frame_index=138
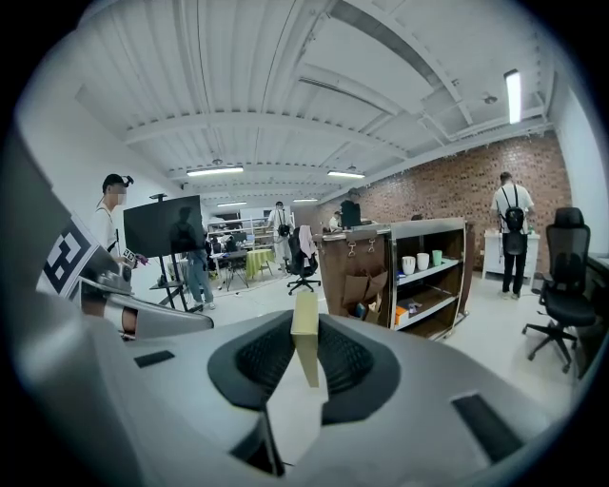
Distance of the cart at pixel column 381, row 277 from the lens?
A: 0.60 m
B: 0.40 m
A
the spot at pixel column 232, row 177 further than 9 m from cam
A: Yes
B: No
B
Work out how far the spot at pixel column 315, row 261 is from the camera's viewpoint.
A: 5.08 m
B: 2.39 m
B
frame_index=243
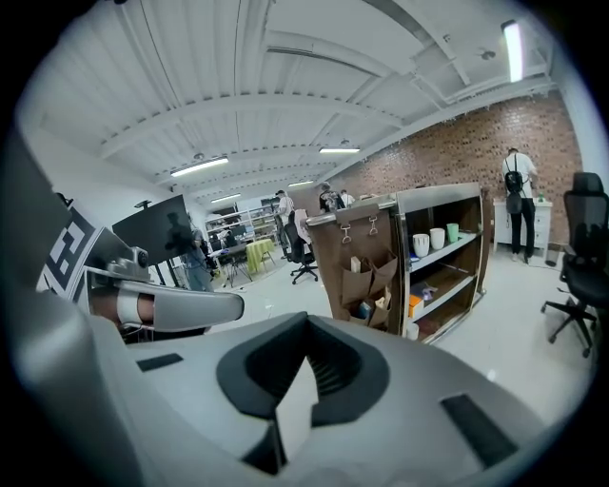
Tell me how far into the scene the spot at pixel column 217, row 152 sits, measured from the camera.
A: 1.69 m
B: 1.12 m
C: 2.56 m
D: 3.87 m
C
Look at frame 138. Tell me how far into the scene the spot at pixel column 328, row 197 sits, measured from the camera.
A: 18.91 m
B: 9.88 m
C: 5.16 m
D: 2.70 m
C
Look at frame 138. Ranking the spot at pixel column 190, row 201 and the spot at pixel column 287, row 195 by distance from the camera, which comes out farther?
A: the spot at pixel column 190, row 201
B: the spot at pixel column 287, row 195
B
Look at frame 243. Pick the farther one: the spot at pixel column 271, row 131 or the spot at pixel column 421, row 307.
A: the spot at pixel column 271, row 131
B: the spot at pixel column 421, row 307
A
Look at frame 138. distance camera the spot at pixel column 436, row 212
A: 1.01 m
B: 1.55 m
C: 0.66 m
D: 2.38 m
D
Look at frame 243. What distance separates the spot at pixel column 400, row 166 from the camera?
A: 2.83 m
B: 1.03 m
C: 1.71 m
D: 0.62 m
A
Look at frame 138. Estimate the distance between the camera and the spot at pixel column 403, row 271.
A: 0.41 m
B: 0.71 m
B
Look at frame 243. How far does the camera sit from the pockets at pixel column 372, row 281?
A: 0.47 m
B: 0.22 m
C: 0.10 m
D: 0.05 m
A
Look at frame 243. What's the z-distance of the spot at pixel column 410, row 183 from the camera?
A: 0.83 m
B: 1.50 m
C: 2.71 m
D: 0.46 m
C
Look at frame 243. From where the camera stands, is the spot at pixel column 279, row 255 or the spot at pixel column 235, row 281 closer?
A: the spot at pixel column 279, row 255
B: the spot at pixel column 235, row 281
B
